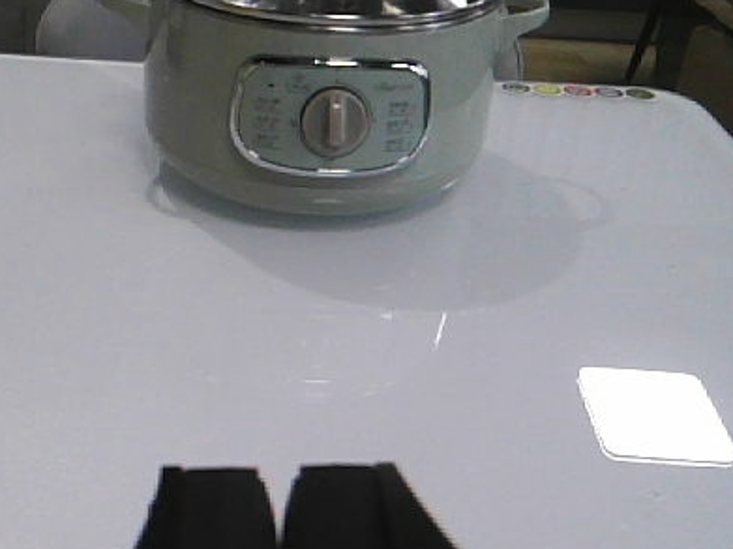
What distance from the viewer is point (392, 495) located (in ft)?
0.356

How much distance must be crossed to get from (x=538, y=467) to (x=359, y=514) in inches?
13.66

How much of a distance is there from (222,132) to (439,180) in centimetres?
14.7

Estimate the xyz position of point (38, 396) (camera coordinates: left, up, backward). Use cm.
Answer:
(16.2, -6.0, -44.4)

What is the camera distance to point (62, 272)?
1.765 ft

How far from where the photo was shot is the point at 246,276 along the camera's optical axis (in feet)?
1.818

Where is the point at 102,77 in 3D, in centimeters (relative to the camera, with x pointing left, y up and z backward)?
(23.1, 17.3, -79.5)

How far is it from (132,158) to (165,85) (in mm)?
104

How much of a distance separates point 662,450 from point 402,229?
0.755 ft

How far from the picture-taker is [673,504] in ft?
1.416

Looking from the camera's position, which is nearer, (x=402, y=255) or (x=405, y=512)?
(x=405, y=512)

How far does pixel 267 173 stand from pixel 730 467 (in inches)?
11.74

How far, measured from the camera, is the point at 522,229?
640 mm

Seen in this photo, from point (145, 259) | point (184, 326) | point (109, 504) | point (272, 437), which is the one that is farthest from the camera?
point (145, 259)

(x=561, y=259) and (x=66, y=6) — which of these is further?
(x=66, y=6)

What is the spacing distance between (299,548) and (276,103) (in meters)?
0.462

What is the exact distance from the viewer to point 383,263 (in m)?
0.583

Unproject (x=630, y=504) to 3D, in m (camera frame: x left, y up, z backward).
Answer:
(-0.117, -0.103, -0.427)

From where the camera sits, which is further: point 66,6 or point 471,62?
point 66,6

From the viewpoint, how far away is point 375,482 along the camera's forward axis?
0.113 meters

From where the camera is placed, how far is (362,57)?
538 millimetres

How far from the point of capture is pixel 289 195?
0.579 metres

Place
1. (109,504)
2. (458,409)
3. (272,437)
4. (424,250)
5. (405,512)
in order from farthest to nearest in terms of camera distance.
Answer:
(424,250), (458,409), (272,437), (109,504), (405,512)
